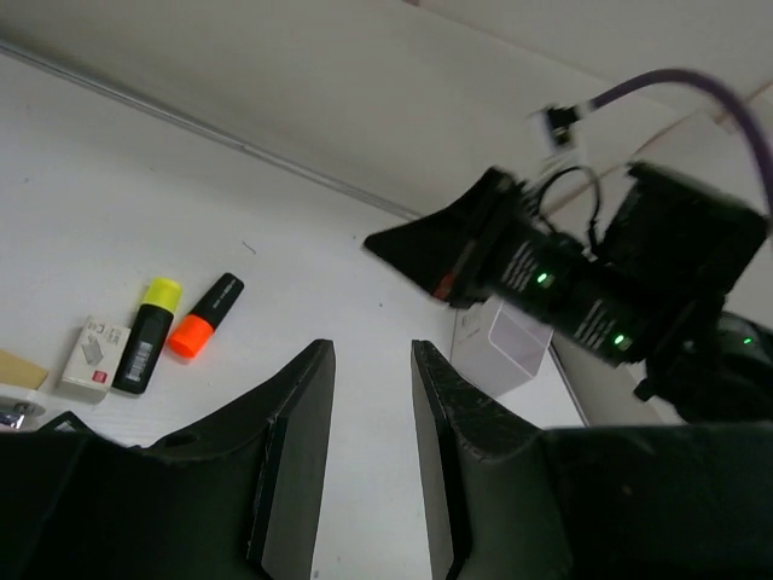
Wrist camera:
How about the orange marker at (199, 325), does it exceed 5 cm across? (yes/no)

no

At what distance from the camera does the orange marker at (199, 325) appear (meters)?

0.400

